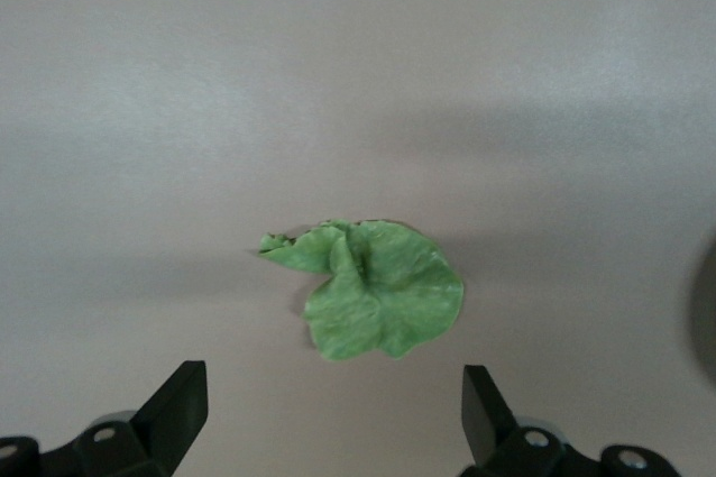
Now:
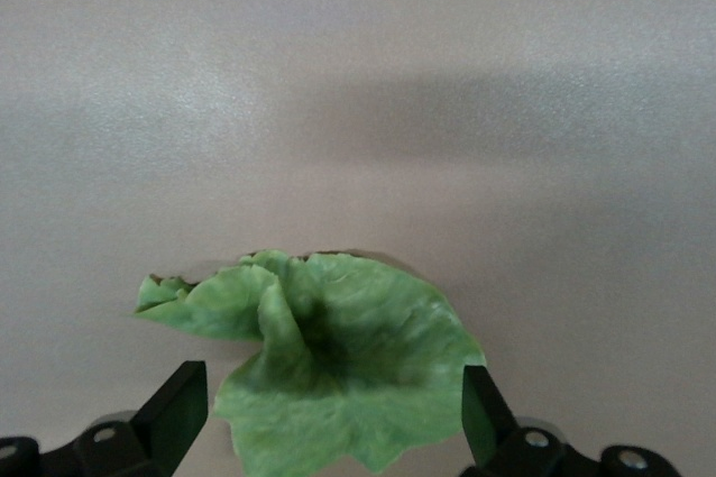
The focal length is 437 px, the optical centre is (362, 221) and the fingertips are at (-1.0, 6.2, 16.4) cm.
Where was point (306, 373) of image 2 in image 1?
[358, 289]
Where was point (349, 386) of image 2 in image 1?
[383, 297]
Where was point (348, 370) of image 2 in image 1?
[382, 288]
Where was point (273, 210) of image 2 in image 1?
[341, 194]
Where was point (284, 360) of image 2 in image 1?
[345, 282]
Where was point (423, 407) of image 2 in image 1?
[426, 311]
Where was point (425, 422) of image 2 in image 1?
[427, 321]
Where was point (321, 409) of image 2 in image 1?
[366, 311]
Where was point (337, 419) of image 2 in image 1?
[375, 317]
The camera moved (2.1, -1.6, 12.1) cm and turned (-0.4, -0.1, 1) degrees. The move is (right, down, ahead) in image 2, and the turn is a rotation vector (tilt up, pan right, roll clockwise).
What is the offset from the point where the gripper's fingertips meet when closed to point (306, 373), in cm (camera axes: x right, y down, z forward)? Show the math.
Match in image 1: (358, 289)
Lens distortion: small
With the camera's turn undone = (358, 289) rotated by (0.4, 0.1, -1) degrees = (360, 286)
Parallax in y = 286 - 373 = -87 px
Pixels from centre = 286 - 221 = 65 px
Depth = (focal length · move down - pixels from centre · move ahead) / parallax = (437 · (-1.6) - 65 · 12.1) / (-87) = (-699.2 - 786.5) / (-87) = -1485.7 / (-87) = 17.1 cm
Right of the camera = (x - centre x) · depth / focal length = (306 - 362) · 17.1 / 437 = -2.2 cm
Down from the camera = (y - centre y) · depth / focal length = (373 - 221) · 17.1 / 437 = 5.9 cm
Offset = (right, down, depth) - fingertips = (-2.2, 5.9, 17.1) - (-1.0, 6.2, 16.4) = (-1.2, -0.3, 0.7) cm
Would closing now pinch that exact spot? maybe
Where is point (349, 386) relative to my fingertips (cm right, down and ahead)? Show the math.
Match in image 1: (383, 297)
Lens distortion: small
With the camera's turn undone = (383, 297) rotated by (0.4, 0.1, -1) degrees = (385, 293)
Parallax in y = 293 - 386 = -93 px
Pixels from centre = 293 - 221 = 72 px
Depth = (focal length · move down - pixels from centre · move ahead) / parallax = (437 · (-1.6) - 72 · 12.1) / (-93) = (-699.2 - 871.2) / (-93) = -1570.4 / (-93) = 16.9 cm
Right of the camera = (x - centre x) · depth / focal length = (349 - 362) · 16.9 / 437 = -0.5 cm
Down from the camera = (y - centre y) · depth / focal length = (386 - 221) · 16.9 / 437 = 6.4 cm
Offset = (right, down, depth) - fingertips = (-0.5, 6.4, 16.9) - (-1.0, 6.2, 16.4) = (0.5, 0.2, 0.5) cm
Would closing now pinch that exact spot? yes
